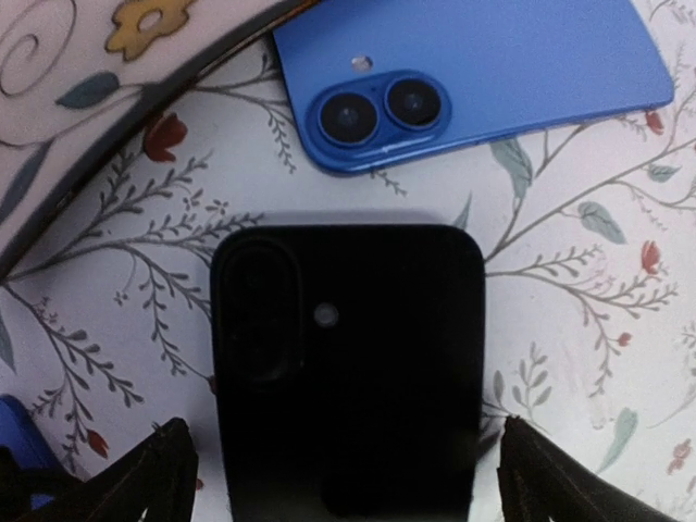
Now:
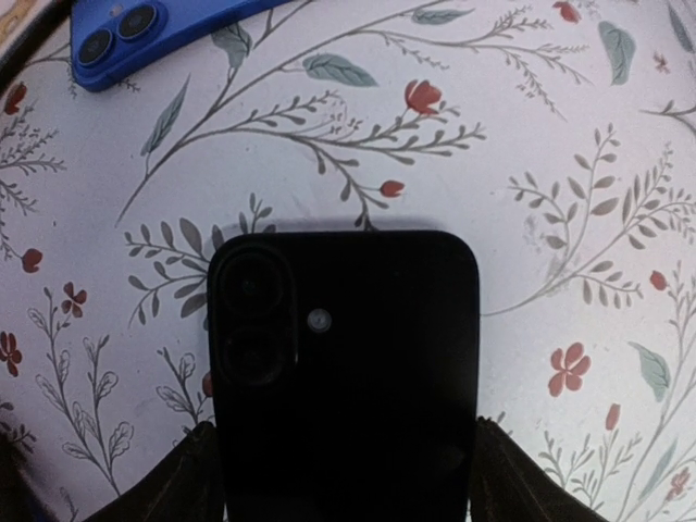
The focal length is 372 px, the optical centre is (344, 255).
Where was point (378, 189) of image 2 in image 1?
[617, 340]
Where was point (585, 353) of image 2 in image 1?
[691, 445]
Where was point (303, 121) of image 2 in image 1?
[577, 273]
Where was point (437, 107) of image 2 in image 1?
[657, 267]
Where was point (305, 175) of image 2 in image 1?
[574, 327]
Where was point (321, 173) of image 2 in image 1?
[585, 325]
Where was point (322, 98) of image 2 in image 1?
[591, 251]
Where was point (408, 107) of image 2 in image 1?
[642, 266]
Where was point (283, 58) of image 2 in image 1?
[562, 199]
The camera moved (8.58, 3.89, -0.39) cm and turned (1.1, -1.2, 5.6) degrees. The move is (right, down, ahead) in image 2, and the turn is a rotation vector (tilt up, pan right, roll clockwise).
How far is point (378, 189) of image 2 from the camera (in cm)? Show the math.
Match in image 1: (617, 340)
Lens distortion: too large to triangulate
Estimated depth ≈ 10.0 cm
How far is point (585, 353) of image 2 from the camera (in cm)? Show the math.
Match in image 1: (691, 445)
Lens distortion: too large to triangulate
Estimated depth ≈ 9.6 cm
